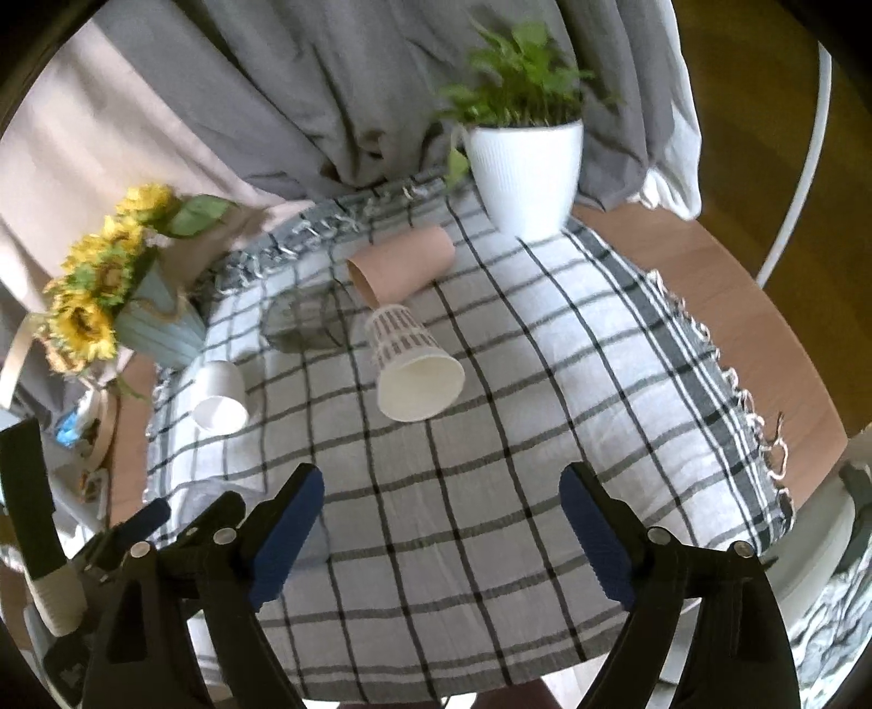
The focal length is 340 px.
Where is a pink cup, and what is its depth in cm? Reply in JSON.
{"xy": [401, 265], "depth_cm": 32.6}
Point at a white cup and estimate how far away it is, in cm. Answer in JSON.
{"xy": [221, 398], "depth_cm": 29.3}
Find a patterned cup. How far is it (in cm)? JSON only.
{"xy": [417, 363], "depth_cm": 25.1}
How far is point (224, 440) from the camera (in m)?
0.328
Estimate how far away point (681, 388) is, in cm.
25.2
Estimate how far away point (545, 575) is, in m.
0.208
